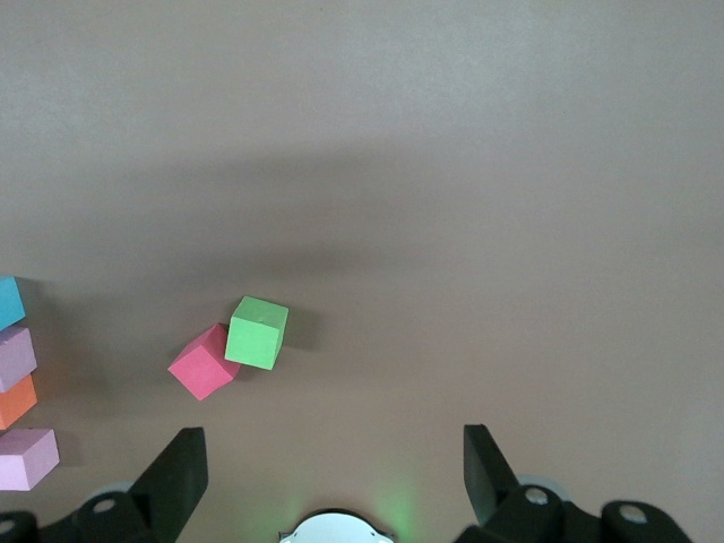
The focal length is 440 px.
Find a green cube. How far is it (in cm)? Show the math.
Position in the image: (257, 325)
Edge pixels: (248, 365), (263, 301)
Size in pixels = √((263 − 248)² + (365 − 301)²) = 66 px
Actual size ≈ 8.1 cm
Distance from the camera = focal length × actual size ÷ size in pixels = 440 × 8.1 ÷ 66 = 54.0 cm
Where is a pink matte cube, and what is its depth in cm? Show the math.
Position in the image: (18, 362)
Edge pixels: (18, 326), (18, 381)
Size in pixels = 381 − 326 = 55 px
Actual size ≈ 7.4 cm
Distance from the camera = focal length × actual size ÷ size in pixels = 440 × 7.4 ÷ 55 = 59.2 cm
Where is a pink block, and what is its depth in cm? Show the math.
Position in the image: (28, 451)
Edge pixels: (29, 429), (29, 489)
Size in pixels = 489 − 429 = 60 px
Actual size ≈ 8.2 cm
Distance from the camera = focal length × actual size ÷ size in pixels = 440 × 8.2 ÷ 60 = 60.1 cm
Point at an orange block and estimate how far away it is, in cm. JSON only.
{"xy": [20, 390], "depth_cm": 60.0}
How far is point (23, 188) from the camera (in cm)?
52.9
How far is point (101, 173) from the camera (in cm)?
51.9
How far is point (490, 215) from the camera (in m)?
0.520
